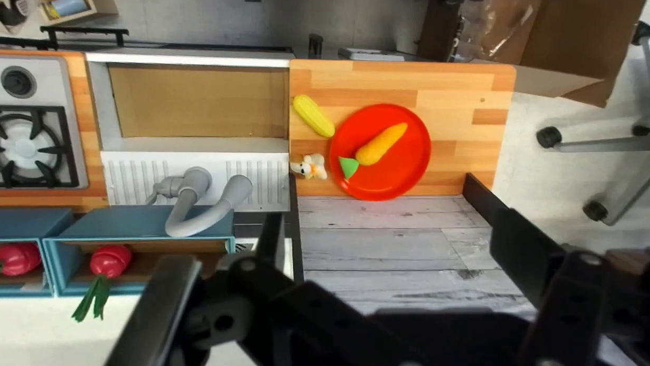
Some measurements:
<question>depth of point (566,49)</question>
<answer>104.9 centimeters</answer>
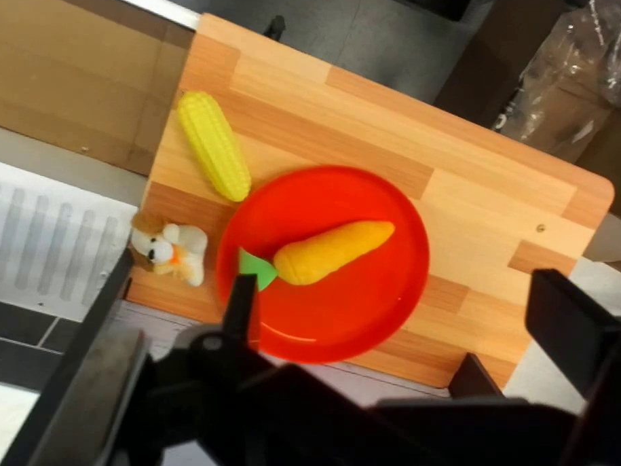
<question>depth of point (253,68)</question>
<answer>39.2 centimeters</answer>
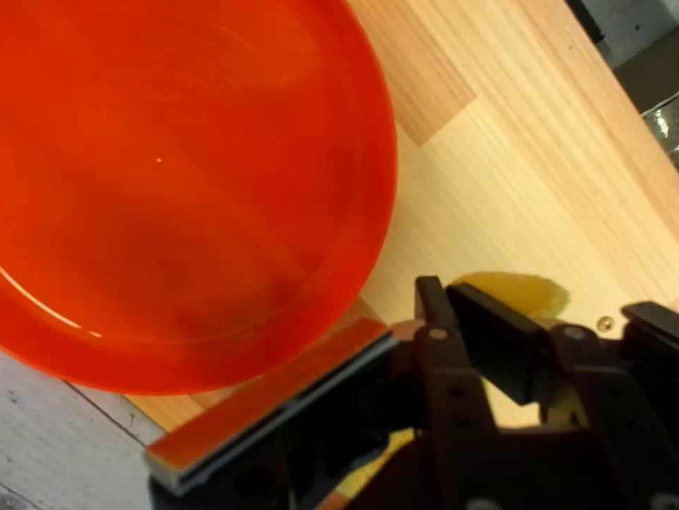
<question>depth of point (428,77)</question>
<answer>20.8 centimeters</answer>
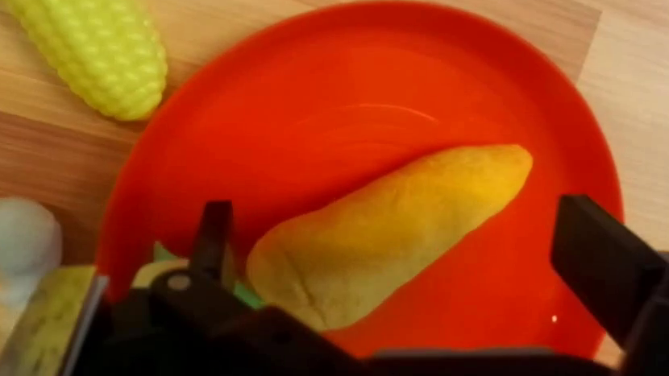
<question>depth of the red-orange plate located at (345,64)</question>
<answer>20.1 centimeters</answer>
